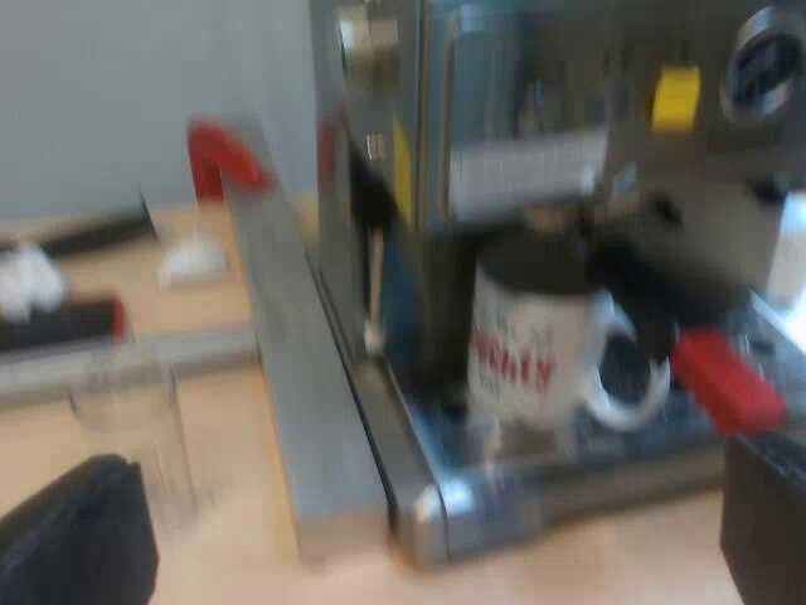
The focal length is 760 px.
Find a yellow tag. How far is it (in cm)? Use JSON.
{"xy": [675, 103], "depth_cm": 31.2}
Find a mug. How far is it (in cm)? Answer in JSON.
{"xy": [544, 322], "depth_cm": 40.8}
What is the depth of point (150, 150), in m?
0.80
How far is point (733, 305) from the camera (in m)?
0.56
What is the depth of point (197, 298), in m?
0.65
